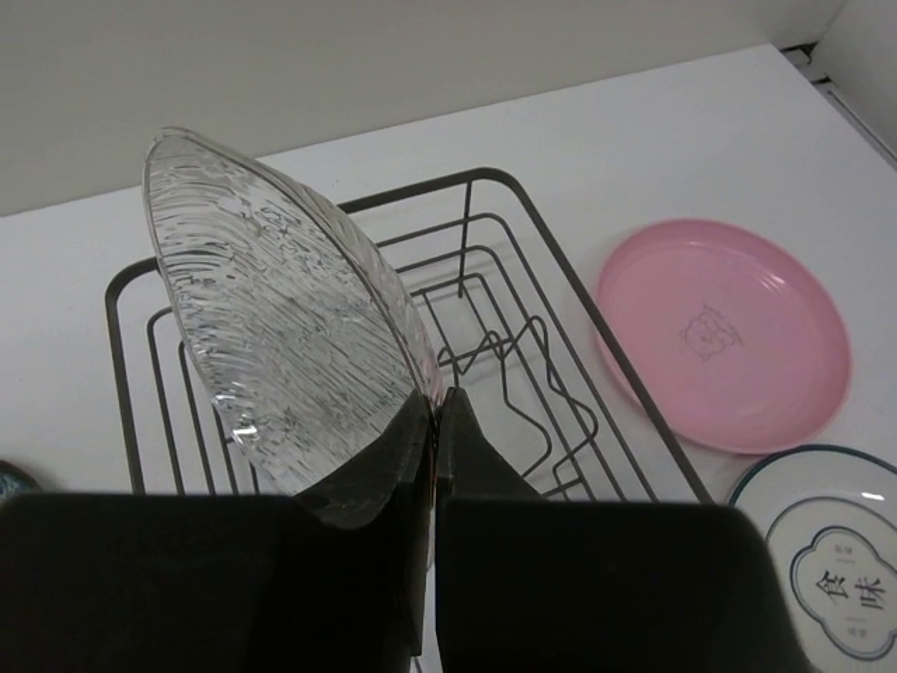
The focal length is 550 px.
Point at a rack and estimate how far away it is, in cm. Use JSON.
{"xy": [484, 272], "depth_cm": 45.3}
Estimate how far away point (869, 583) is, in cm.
35.6
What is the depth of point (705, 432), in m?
0.392
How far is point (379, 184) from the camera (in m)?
0.487
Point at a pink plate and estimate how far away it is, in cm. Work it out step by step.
Pixel: (733, 337)
Edges: (667, 222), (798, 443)
Span in pixels = √((798 − 667)² + (443 − 222)²) = 257 px
Actual span ≈ 19.8 cm
Depth = focal length × actual span / span in pixels = 550 × 19.8 / 257 = 42.4 cm
